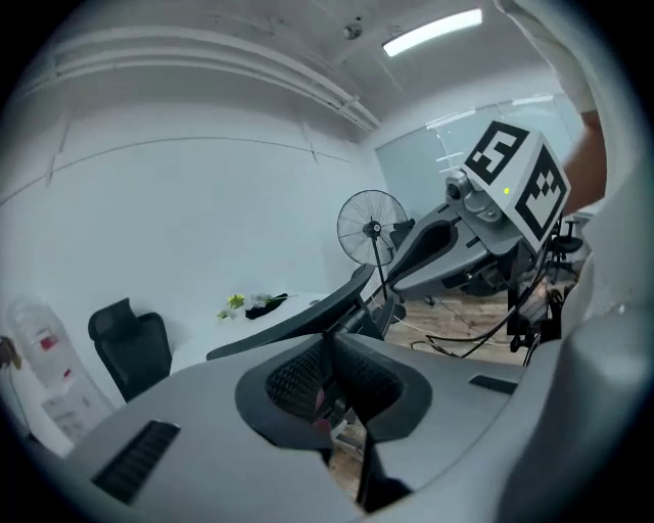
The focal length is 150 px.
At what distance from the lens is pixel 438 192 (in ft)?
7.713

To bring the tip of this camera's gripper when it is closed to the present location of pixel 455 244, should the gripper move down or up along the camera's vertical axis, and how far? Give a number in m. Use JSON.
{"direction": "up", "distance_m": 0.068}

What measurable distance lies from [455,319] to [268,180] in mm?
2659

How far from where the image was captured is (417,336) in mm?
1516

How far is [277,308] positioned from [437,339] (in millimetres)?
1642

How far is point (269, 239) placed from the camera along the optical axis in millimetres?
1382

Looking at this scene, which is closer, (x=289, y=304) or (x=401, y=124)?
(x=289, y=304)

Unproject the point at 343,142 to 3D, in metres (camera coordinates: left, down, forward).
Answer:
(-0.277, -2.315, 2.611)

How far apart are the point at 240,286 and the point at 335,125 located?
3365 mm

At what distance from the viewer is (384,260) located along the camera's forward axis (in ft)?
6.999

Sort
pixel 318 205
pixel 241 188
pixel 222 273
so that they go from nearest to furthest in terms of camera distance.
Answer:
pixel 222 273 → pixel 241 188 → pixel 318 205

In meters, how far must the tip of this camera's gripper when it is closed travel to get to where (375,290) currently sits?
2.860

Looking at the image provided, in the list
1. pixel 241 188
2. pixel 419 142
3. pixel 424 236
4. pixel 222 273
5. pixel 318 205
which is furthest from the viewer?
pixel 419 142

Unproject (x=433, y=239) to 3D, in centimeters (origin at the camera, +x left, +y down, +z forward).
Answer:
(-13.7, -2.6, 18.0)

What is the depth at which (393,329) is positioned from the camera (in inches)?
69.28

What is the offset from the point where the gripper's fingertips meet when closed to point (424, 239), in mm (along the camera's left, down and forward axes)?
(-117, -80, 74)

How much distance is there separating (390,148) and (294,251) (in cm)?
289.9

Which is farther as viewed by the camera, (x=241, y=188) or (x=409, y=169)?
(x=409, y=169)

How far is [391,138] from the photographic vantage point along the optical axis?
99.16 inches

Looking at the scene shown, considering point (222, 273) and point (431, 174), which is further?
point (431, 174)

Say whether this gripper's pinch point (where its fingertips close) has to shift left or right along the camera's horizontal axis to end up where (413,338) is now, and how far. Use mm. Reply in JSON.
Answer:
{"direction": "right", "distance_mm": 935}

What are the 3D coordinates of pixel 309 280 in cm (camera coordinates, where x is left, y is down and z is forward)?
(22.5, 22.7, 166.1)

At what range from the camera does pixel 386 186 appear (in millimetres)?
2971

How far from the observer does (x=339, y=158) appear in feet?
7.893

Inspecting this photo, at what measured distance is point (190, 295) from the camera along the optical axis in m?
0.865

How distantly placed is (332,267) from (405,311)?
122.5cm

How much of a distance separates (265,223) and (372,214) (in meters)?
1.277
